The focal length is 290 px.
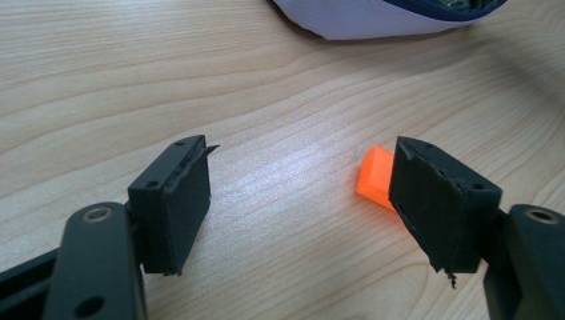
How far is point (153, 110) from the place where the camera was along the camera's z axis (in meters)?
0.123

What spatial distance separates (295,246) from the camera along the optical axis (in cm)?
11.1

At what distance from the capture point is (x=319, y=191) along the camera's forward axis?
12.7 centimetres

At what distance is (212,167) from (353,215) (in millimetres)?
64

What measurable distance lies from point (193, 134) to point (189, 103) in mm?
17

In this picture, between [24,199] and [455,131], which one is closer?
[24,199]

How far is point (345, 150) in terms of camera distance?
0.144 meters

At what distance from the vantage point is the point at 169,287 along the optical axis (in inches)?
3.65

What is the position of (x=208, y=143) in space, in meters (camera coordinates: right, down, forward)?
(-0.031, -0.007, 0.123)

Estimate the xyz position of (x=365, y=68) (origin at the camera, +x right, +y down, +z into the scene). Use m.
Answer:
(0.054, -0.058, 0.183)

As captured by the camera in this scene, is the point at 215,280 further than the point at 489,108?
No

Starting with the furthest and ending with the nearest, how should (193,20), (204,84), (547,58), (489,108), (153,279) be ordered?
(547,58) > (489,108) > (193,20) > (204,84) > (153,279)

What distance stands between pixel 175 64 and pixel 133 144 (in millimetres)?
48

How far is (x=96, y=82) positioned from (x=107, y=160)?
0.039 metres

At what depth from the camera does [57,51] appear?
0.124 metres

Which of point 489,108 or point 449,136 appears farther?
point 489,108

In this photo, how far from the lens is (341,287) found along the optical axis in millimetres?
109

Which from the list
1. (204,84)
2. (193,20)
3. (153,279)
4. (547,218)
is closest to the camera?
(547,218)

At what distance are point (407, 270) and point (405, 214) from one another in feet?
0.141

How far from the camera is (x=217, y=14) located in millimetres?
167

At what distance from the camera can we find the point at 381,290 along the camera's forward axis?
0.113 meters

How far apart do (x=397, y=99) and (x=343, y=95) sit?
39 mm

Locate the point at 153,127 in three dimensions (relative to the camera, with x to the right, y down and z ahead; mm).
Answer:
(-53, -13, 119)
